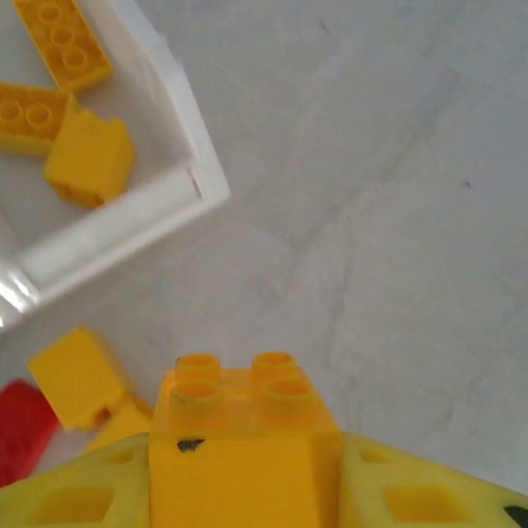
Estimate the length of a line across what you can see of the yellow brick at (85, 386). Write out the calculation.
True size ≈ 4.3 cm
Edges: (56, 343), (106, 417)
Size in the image = √((106 - 56)² + (417 - 343)²) = 89 px
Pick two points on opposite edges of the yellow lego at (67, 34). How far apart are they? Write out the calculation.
True size ≈ 3.2 cm
Edges: (38, 51), (88, 24)
Size in the image = √((88 - 38)² + (51 - 24)²) = 57 px
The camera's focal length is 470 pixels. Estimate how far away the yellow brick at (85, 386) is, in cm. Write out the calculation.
Depth = focal length · true size / size in the image = 470 · 4.3 / 89 = 22.7 cm
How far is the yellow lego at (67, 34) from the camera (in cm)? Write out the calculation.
Depth = focal length · true size / size in the image = 470 · 3.2 / 57 = 26.4 cm
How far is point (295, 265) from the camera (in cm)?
26.2
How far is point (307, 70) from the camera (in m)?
0.285
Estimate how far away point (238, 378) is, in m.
0.100
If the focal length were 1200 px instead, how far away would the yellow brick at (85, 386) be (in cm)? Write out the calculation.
Depth = focal length · true size / size in the image = 1200 · 4.3 / 89 = 58.0 cm
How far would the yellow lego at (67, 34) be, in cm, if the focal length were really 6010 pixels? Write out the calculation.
Depth = focal length · true size / size in the image = 6010 · 3.2 / 57 = 337.4 cm
